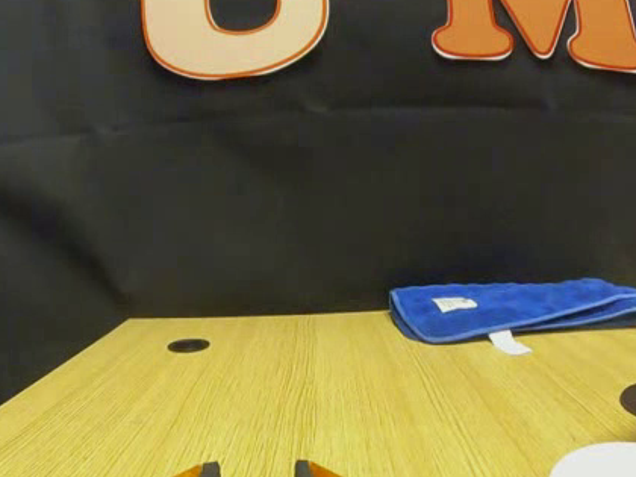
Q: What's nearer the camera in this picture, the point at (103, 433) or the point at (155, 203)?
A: The point at (103, 433).
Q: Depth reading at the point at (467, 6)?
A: 634 millimetres.
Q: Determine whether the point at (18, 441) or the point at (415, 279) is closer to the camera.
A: The point at (18, 441).
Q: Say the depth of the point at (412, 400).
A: 439 millimetres.
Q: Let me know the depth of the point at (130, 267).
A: 743 millimetres.
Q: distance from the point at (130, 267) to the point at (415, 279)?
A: 457 millimetres.
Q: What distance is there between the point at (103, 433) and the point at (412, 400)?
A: 288 millimetres.
